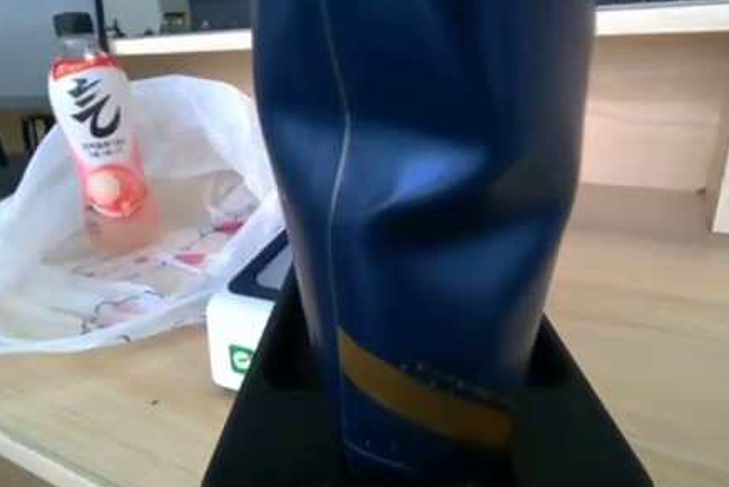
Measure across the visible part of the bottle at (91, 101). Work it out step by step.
Actual size ≈ 21.8 cm
Opposite edges: (72, 13), (125, 251)
Size in the image = √((125 - 72)² + (251 - 13)²) = 244 px
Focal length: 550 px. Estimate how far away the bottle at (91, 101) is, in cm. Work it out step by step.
Distance from the camera = focal length × actual size / size in the image = 550 × 21.8 / 244 = 49.1 cm
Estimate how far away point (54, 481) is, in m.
0.291
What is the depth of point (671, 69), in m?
0.518
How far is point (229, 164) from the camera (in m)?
0.594
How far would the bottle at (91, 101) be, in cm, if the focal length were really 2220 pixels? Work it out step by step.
Distance from the camera = focal length × actual size / size in the image = 2220 × 21.8 / 244 = 198.3 cm
